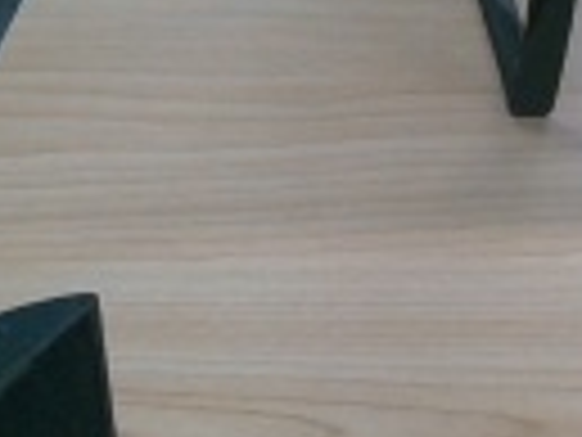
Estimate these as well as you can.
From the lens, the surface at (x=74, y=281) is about 24.2 cm away.
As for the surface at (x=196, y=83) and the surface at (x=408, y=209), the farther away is the surface at (x=196, y=83).
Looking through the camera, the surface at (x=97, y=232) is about 25.8 cm away.
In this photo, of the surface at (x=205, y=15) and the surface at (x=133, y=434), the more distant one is the surface at (x=205, y=15).
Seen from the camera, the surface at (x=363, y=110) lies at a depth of 30.4 cm.
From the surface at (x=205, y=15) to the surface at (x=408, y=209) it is 12.9 cm.
